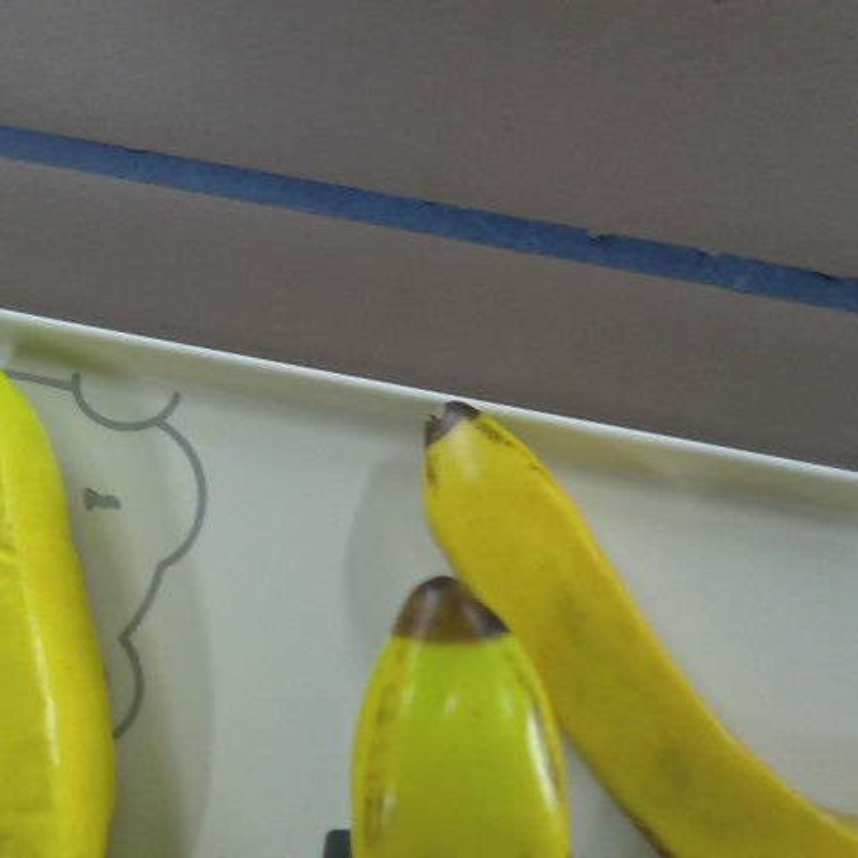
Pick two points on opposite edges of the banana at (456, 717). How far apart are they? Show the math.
Actual size ~ 3.1 cm
Opposite edges: (360, 717), (551, 717)
Size in the image = 551 - 360 = 191 px
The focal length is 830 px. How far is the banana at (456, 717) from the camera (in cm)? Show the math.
Depth = focal length * actual size / size in the image = 830 * 3.1 / 191 = 13.5 cm
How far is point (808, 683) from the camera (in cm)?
20.7
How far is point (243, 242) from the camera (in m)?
0.24
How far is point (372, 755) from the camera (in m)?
0.13
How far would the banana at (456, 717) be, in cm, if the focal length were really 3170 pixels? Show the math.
Depth = focal length * actual size / size in the image = 3170 * 3.1 / 191 = 51.5 cm
